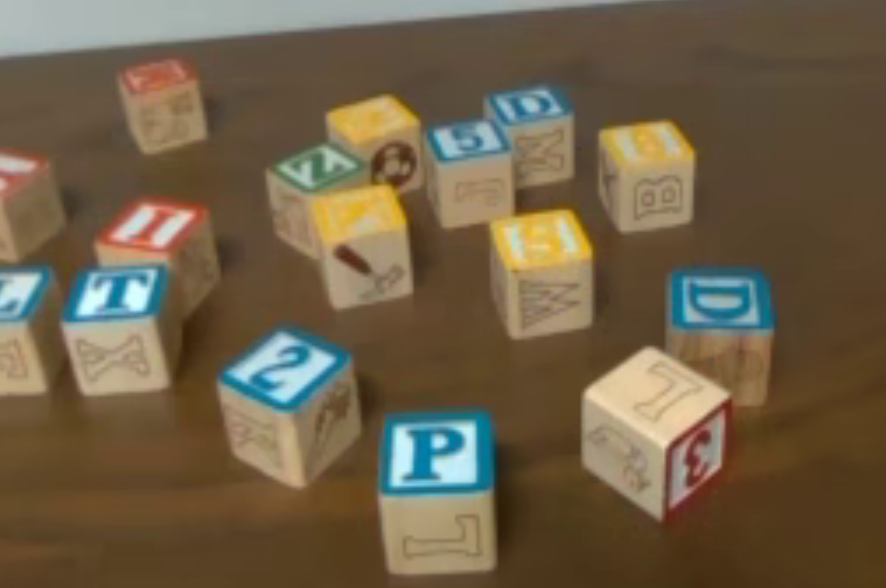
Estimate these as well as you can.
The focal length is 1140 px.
<question>Splitting the photo down the middle, which half would be wrong to throw away if the pale wooden cube located at 292,386 is needed, left or right?
A: left
B: right</question>
<answer>A</answer>
<question>If the robot was trying to centre the pale wooden cube located at 292,386, did its aim overshoot to the left?
A: yes
B: no</question>
<answer>B</answer>
